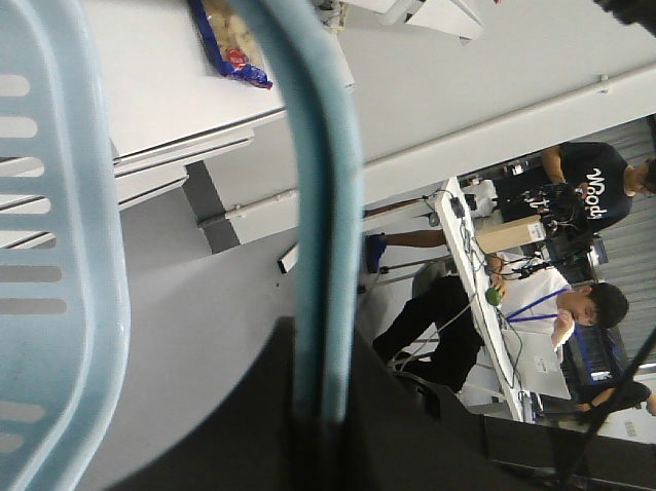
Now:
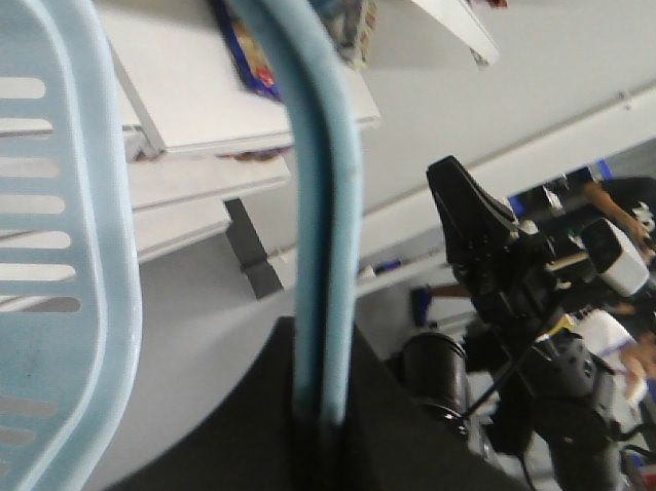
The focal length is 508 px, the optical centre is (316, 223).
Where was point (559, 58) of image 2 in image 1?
[543, 35]
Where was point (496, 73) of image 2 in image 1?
[479, 48]
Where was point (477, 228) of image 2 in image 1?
moved
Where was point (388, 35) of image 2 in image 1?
out of view
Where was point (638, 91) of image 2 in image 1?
[615, 76]
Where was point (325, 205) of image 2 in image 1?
moved
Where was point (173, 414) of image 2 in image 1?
[125, 376]
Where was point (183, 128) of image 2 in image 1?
[144, 135]
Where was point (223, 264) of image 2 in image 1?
[179, 218]
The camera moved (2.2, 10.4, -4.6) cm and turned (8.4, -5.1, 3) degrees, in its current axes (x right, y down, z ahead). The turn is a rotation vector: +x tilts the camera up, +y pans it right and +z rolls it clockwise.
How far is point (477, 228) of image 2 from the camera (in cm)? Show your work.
In image 1: it moved, so can't triangulate
Depth by eye ≈ 37.9 cm
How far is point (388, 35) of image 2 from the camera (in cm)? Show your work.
In image 1: out of view, so can't triangulate
Depth by eye ≈ 127.7 cm
